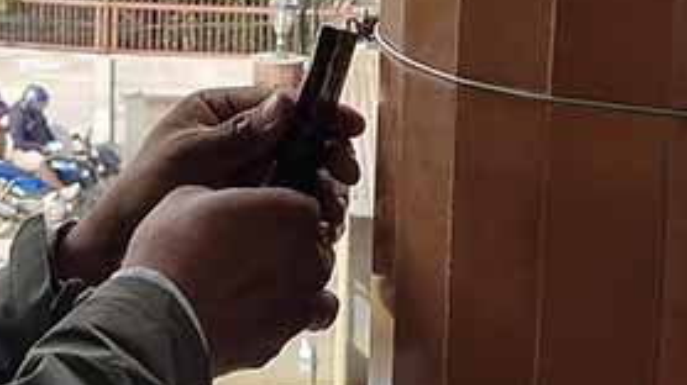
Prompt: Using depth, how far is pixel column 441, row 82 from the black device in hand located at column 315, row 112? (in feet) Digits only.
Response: 0.3

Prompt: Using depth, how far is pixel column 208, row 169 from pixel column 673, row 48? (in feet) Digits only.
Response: 1.2

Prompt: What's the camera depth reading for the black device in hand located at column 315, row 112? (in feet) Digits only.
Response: 6.2

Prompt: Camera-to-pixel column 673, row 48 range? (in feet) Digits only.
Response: 5.7

